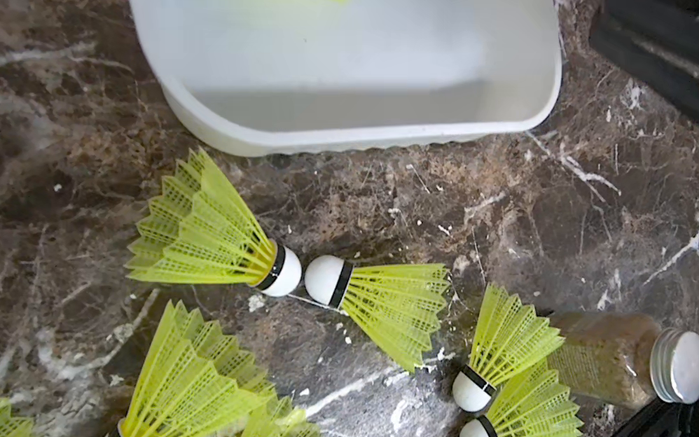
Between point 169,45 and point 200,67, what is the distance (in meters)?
0.017

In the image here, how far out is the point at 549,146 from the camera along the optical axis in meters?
0.383

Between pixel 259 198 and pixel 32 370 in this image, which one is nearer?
pixel 32 370

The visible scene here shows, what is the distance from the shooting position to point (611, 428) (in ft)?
1.227

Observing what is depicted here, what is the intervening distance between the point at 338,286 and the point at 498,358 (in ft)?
0.394

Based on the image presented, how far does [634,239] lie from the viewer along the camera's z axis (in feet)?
1.359

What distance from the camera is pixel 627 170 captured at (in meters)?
0.420

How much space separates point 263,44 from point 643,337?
0.946ft

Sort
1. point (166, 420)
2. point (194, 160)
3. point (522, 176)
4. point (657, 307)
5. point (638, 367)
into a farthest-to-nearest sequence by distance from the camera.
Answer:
point (657, 307), point (522, 176), point (638, 367), point (194, 160), point (166, 420)

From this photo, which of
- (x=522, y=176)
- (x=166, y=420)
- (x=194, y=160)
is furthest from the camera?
(x=522, y=176)

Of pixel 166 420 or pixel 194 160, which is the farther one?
pixel 194 160

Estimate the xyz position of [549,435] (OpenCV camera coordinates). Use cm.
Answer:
(13.6, 13.8, 29.1)

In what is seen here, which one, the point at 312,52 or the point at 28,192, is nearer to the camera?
the point at 28,192

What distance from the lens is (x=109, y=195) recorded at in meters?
0.257

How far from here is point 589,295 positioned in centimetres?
38.1

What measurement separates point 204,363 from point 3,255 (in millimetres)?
107

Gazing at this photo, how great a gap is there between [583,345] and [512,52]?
200mm

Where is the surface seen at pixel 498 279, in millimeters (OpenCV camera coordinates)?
(115, 44, 345)

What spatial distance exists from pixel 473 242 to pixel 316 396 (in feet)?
0.498

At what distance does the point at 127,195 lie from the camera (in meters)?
0.260

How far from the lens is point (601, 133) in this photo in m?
0.412

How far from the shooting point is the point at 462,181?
343 mm

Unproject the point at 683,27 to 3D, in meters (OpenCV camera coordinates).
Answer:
(0.120, -0.064, 0.159)
